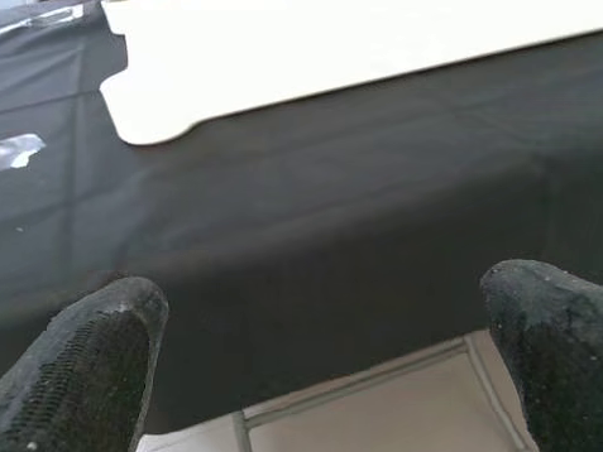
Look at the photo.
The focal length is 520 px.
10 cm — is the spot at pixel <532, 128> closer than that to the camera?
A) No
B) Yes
A
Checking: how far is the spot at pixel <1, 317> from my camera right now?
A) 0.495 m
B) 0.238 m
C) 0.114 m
B
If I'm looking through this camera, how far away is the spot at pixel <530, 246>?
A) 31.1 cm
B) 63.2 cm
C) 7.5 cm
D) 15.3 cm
A
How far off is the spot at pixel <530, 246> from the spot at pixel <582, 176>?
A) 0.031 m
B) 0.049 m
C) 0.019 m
B
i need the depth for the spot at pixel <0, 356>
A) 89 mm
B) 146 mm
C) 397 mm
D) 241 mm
D
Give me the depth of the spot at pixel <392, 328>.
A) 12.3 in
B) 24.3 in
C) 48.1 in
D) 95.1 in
A
